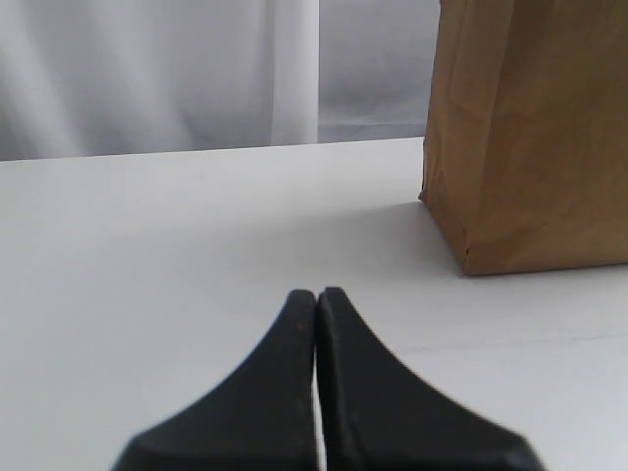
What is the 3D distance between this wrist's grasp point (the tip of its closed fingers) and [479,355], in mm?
259

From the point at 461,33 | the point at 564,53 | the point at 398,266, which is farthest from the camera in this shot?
the point at 398,266

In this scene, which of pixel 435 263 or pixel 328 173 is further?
pixel 328 173

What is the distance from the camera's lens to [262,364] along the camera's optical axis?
82 millimetres

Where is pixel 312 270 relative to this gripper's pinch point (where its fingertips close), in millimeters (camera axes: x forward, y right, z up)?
(309, -1, -18)

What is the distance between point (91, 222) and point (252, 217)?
168 mm

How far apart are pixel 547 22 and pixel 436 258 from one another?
0.211 m

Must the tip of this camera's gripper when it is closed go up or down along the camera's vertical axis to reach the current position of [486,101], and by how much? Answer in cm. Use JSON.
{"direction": "up", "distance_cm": 11.0}

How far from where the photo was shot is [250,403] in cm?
6.8

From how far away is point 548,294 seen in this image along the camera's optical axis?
390 millimetres

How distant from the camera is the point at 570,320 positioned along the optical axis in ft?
1.206

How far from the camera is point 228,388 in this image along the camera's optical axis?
7.4 cm

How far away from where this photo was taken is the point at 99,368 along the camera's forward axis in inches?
13.53

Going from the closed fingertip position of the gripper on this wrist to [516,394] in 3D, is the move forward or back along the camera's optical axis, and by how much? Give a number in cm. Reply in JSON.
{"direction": "forward", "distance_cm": 19.4}

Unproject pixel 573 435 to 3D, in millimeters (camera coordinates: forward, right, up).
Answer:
(290, 156, -132)

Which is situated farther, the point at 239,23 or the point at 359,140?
the point at 359,140

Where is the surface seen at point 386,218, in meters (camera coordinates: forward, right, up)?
(0.493, 0.076, -0.005)

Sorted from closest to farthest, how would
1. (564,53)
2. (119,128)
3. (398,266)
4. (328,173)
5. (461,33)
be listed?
(564,53)
(461,33)
(398,266)
(328,173)
(119,128)

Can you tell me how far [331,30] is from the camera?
650 mm

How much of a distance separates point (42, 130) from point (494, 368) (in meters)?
0.635

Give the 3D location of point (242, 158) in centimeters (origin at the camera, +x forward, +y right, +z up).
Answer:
(61.6, -8.9, 7.1)

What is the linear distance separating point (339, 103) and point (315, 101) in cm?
4.9

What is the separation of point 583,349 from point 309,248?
23.1cm

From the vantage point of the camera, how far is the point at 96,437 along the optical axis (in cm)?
29.9

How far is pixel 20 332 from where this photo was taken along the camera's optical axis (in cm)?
37.6

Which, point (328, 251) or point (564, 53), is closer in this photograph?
point (564, 53)

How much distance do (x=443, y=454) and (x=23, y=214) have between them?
577mm
